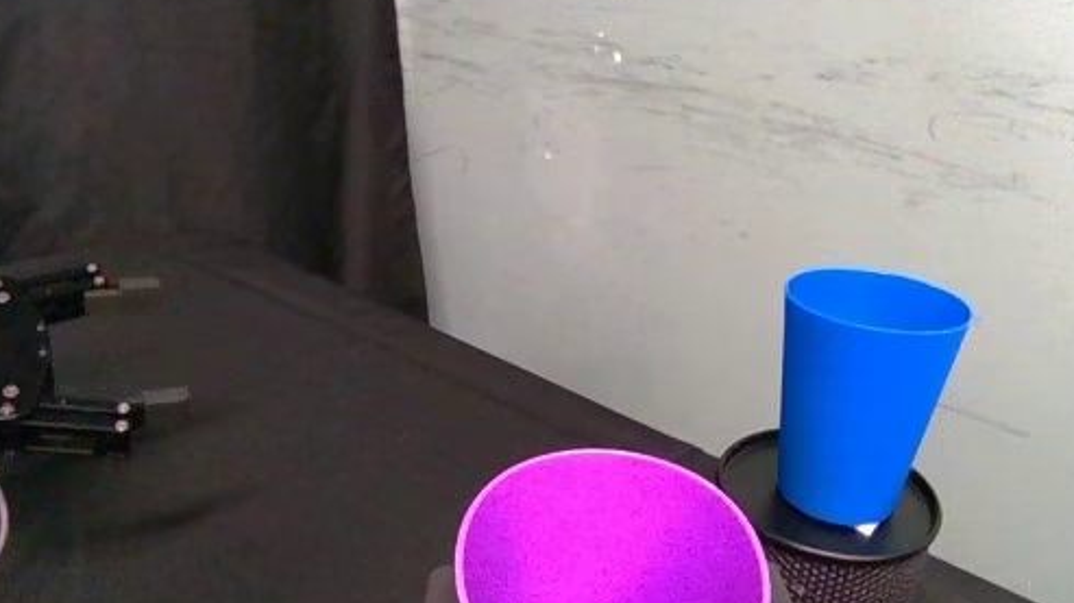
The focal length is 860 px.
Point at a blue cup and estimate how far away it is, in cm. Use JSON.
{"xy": [874, 338], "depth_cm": 27.8}
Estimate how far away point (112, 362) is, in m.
0.600
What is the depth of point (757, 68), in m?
0.720
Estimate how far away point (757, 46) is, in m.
0.715
